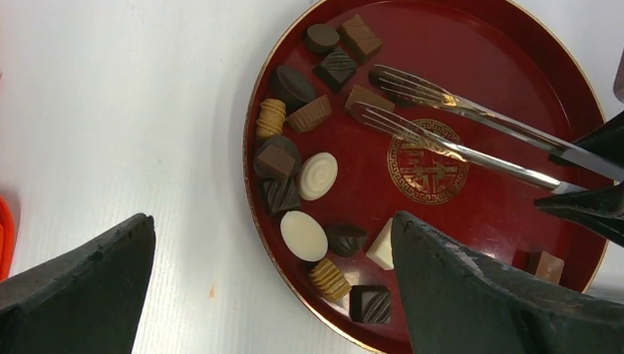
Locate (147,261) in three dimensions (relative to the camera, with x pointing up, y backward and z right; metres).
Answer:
(-0.027, -0.134, -0.053)

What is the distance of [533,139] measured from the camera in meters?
0.314

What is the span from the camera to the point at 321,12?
1.100 feet

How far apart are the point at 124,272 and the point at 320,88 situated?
253 millimetres

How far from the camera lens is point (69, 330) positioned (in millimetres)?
83

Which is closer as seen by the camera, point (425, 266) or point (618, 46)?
point (425, 266)

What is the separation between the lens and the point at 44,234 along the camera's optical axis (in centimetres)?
28.5

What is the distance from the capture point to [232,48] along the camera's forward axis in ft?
1.096

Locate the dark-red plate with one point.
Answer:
[485,56]

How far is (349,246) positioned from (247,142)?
105 mm

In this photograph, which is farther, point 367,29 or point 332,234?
point 367,29

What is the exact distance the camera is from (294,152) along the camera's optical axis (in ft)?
1.017

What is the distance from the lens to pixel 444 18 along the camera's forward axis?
1.239ft

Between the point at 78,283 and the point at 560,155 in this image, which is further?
the point at 560,155

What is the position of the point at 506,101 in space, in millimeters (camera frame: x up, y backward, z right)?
(65, -381, 166)

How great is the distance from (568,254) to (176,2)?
1.229ft

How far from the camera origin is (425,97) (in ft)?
1.148

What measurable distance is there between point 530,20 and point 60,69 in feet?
1.241
